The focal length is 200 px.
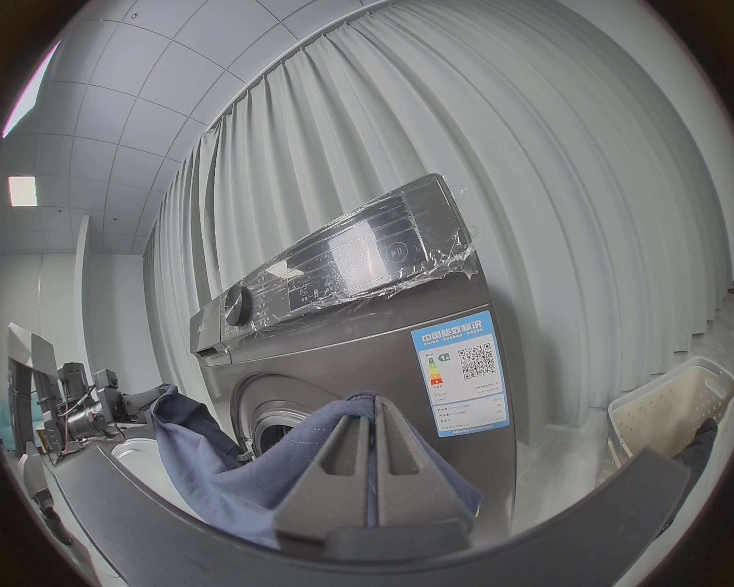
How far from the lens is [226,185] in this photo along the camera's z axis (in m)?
1.14

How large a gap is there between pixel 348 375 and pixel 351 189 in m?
0.80

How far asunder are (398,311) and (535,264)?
728mm

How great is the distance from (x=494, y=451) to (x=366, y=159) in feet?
3.27

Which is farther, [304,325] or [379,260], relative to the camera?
[304,325]

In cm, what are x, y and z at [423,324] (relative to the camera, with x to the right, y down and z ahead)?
(4.5, 2.7, 16.1)

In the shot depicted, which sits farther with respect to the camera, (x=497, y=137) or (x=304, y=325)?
(x=497, y=137)

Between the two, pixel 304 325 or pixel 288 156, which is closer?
pixel 304 325

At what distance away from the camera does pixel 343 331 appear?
0.19 m

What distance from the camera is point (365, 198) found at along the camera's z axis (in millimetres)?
763

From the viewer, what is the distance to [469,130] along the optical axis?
581 mm

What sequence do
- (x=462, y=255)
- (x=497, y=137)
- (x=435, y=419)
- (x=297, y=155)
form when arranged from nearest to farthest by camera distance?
(x=462, y=255) → (x=435, y=419) → (x=497, y=137) → (x=297, y=155)

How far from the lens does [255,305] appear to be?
0.798 ft

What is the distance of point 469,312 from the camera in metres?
0.15

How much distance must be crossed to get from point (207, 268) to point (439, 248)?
5.046 ft

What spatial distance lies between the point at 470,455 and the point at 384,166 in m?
0.90

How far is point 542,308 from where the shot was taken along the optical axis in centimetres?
59.3

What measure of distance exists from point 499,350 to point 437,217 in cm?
11.8

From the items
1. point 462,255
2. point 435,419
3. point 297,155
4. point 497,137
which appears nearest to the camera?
point 462,255

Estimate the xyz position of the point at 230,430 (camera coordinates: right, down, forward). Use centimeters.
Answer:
(-31.8, 31.8, 34.2)

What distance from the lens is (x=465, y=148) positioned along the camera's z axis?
0.60 m

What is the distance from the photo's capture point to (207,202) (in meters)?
1.15

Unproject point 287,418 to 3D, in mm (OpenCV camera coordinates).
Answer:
(-118, 184, 248)
